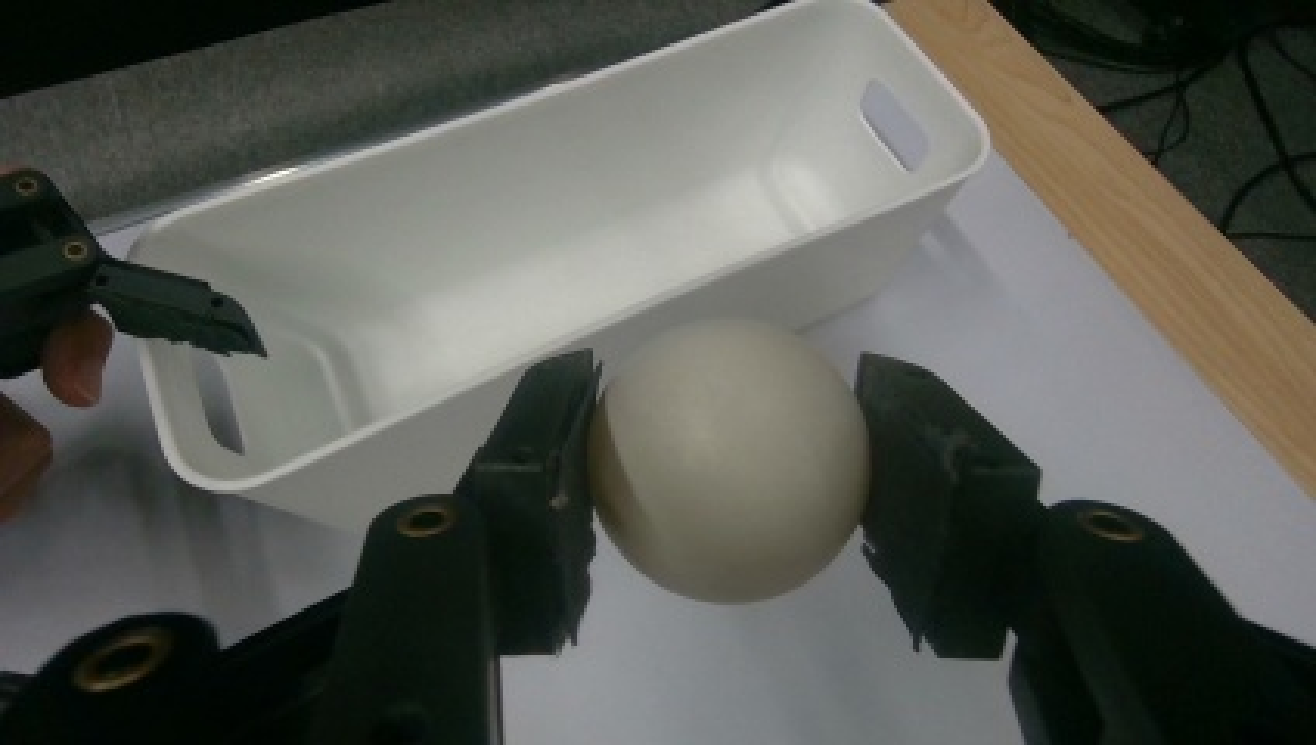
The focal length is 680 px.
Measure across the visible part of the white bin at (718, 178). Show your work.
Physical size ≈ 27.5 cm
Edges: (154, 407), (983, 127)
Size in the image = √((983 − 154)² + (407 − 127)²) = 875 px
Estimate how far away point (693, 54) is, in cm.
25.4
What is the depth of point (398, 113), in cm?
119.3
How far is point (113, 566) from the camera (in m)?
0.255
